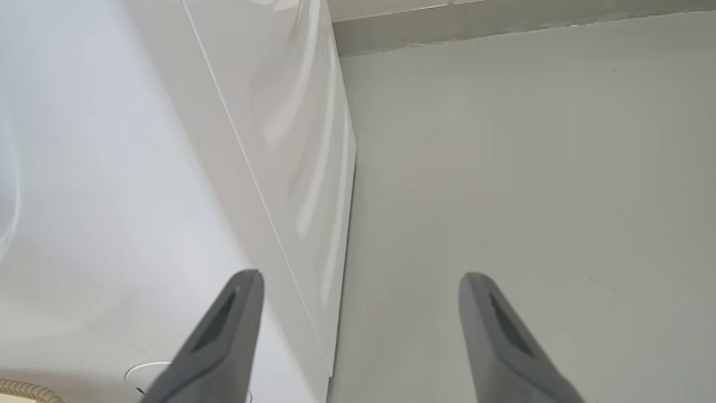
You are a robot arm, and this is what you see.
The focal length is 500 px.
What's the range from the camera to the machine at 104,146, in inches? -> 9.1 inches
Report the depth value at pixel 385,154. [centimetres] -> 72.3 centimetres
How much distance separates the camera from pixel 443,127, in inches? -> 29.6 inches
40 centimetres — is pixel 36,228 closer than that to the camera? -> Yes
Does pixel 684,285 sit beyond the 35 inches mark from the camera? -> No
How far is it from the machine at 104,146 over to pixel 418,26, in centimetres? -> 78.2 centimetres
